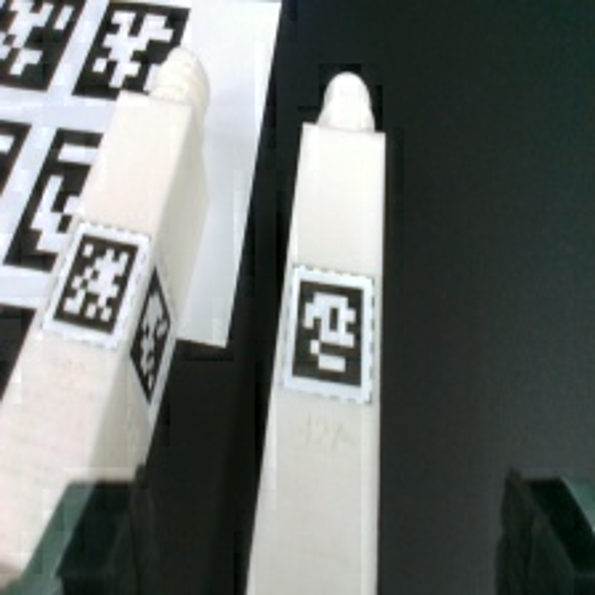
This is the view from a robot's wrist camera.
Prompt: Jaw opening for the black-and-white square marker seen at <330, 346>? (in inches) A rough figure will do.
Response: 1 inch

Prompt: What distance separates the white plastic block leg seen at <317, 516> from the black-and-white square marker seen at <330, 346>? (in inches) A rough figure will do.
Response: 1 inch

